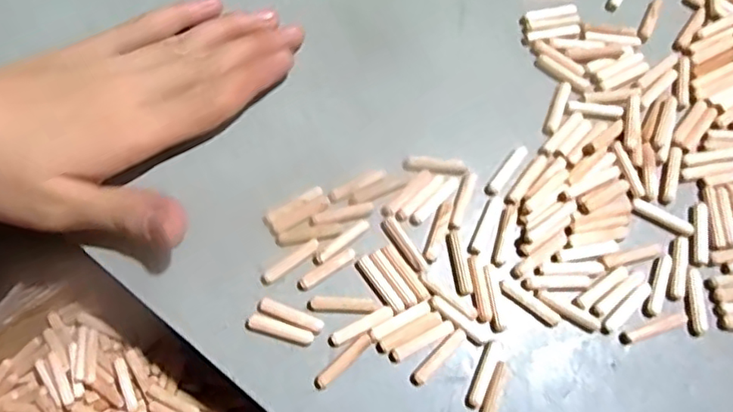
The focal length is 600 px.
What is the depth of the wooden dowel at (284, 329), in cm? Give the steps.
Edge pixels: (247, 319), (313, 341)
True size ≈ 3.1 cm
Apparent size = √((313 - 247)² + (341 - 319)²) = 70 px
Distance = focal length × true size / apparent size = 600 × 3.1 / 70 = 26.6 cm
